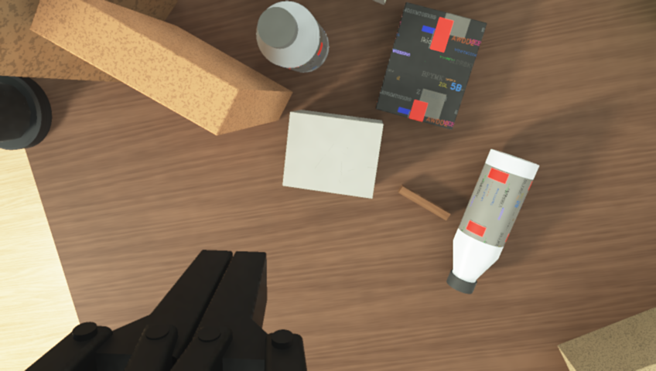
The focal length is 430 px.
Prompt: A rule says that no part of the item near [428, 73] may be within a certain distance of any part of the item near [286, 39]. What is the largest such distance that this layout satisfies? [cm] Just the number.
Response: 6.5

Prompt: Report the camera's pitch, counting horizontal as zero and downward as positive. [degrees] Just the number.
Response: 77

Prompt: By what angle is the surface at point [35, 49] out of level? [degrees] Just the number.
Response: 90

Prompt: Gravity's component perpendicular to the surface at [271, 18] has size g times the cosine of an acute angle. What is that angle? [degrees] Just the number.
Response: 0

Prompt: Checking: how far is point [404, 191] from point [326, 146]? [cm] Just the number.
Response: 10.9

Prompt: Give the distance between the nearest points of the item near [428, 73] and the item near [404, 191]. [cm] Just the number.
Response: 7.3

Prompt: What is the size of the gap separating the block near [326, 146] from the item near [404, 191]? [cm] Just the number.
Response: 2.9

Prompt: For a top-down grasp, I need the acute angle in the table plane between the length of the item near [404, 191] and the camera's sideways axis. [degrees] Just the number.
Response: 30

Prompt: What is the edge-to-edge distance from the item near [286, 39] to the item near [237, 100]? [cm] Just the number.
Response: 2.1

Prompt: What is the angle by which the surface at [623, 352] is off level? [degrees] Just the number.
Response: 90

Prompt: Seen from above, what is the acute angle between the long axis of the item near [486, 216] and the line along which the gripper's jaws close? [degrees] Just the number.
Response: 74

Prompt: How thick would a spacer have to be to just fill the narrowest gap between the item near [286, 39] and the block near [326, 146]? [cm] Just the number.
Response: 4.0

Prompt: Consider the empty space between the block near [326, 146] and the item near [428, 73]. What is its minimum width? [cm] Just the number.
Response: 1.1

